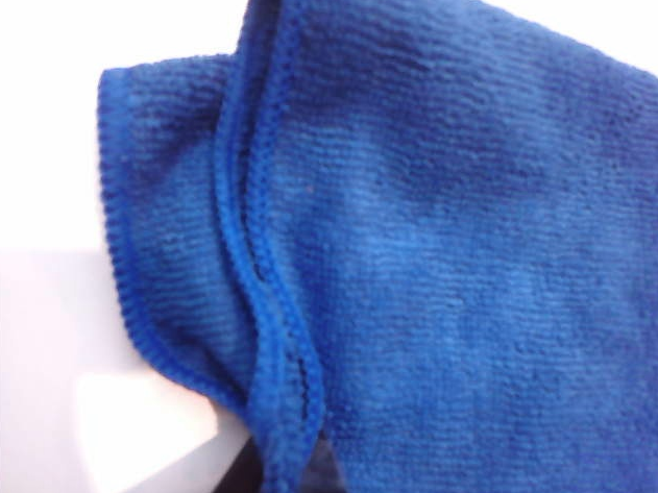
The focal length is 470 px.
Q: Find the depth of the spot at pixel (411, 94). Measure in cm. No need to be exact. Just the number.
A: 10
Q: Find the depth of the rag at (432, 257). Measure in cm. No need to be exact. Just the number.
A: 11
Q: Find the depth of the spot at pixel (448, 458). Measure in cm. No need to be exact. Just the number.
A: 11
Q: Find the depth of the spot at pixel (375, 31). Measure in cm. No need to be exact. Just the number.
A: 9
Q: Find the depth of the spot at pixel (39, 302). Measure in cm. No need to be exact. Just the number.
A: 10
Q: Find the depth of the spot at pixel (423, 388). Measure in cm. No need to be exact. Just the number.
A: 11
